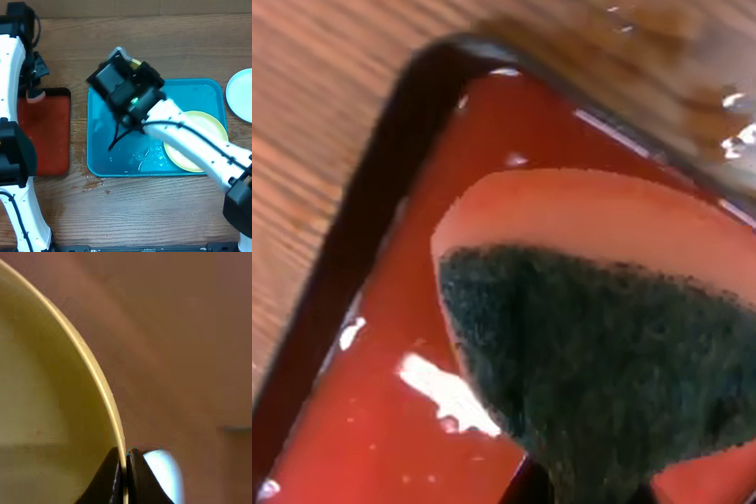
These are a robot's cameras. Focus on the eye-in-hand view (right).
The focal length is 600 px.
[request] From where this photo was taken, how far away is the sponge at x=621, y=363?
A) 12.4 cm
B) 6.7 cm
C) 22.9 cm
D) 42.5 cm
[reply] B) 6.7 cm
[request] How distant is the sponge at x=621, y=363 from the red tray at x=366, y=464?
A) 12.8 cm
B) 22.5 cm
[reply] B) 22.5 cm
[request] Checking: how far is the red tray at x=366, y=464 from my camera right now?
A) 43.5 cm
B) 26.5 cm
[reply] B) 26.5 cm
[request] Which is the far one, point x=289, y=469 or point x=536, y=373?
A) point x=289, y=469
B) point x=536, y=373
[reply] A) point x=289, y=469
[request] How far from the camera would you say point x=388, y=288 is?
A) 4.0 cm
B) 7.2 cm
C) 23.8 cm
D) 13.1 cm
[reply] C) 23.8 cm
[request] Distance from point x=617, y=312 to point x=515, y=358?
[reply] 1.3 cm
